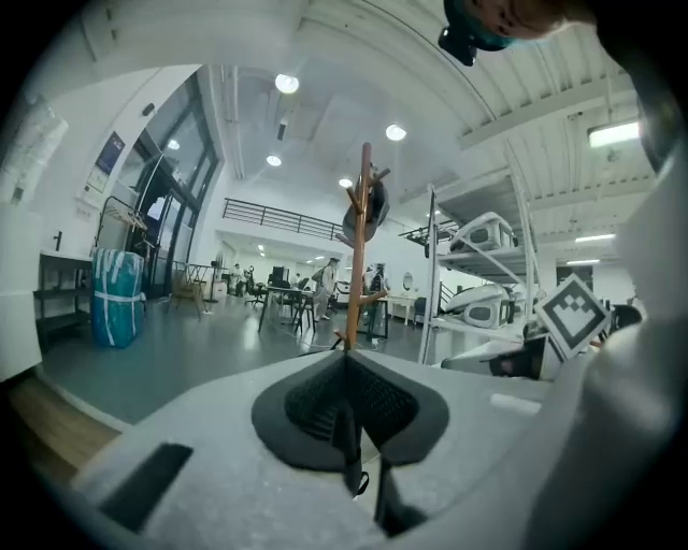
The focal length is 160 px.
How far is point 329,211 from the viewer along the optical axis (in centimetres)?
658.2

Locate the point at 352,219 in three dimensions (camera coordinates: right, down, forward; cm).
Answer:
(2.7, -16.9, 51.5)

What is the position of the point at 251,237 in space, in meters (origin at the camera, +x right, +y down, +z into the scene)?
(-3.319, -1.188, 5.275)

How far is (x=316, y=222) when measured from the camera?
6.306m

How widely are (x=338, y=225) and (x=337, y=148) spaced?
3000 mm

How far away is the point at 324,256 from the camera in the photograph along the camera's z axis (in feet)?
21.546

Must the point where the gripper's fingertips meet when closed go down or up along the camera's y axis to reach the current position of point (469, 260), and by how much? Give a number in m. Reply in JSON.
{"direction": "up", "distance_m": 0.125}

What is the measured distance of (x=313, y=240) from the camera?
622.2cm

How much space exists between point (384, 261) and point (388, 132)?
402.4cm

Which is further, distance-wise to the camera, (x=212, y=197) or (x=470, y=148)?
(x=212, y=197)

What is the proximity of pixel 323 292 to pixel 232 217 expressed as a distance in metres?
4.635

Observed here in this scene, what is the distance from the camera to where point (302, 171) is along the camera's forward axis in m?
5.386

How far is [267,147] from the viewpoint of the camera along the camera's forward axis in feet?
13.398

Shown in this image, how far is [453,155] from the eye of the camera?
1.368 metres

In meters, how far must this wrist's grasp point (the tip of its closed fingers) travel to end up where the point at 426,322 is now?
1.022

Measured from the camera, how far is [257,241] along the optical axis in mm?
5425

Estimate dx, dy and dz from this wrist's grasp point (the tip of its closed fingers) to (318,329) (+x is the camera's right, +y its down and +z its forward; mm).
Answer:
(-486, 1053, 2842)

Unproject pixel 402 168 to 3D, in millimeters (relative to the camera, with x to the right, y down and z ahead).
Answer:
(2032, -3580, 4889)

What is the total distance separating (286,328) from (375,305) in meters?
1.726

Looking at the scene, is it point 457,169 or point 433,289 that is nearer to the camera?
point 433,289

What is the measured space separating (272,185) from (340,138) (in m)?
3.090

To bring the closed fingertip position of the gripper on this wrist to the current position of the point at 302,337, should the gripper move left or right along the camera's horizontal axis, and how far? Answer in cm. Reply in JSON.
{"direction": "left", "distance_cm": 66.0}

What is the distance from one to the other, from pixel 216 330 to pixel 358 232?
275.2cm

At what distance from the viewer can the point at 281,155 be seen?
4.510m

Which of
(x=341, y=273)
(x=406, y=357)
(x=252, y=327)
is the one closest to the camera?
(x=406, y=357)

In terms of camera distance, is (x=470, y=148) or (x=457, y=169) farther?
(x=457, y=169)

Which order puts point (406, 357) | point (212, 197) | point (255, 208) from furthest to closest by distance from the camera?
point (255, 208) → point (212, 197) → point (406, 357)
